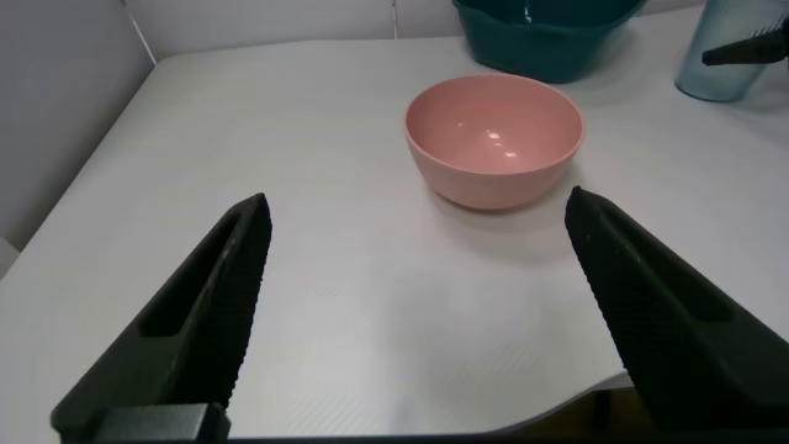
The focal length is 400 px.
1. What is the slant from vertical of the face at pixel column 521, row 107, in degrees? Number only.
16
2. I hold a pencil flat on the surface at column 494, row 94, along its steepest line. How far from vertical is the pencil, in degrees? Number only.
15
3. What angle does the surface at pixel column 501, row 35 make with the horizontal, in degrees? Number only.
66
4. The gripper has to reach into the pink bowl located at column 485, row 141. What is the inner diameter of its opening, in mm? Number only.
147
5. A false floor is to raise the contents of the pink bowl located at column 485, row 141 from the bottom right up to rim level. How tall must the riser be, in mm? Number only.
66
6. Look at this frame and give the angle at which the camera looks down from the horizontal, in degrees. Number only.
47
